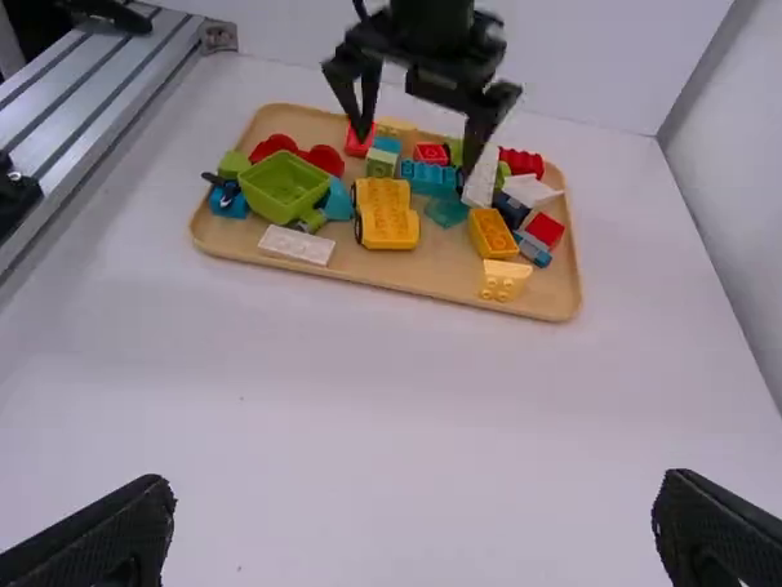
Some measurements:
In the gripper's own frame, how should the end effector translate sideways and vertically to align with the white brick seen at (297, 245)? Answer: Left by 11.0cm and down by 7.3cm.
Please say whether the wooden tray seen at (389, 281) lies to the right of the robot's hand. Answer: No.
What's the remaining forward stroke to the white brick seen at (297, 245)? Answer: Approx. 37.6cm.
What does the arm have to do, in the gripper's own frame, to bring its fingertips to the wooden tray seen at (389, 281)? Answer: Left by 2.6cm, down by 10.2cm and forward by 36.1cm.
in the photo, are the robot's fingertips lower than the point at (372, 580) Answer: No.
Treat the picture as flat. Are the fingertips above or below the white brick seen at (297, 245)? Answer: Below.
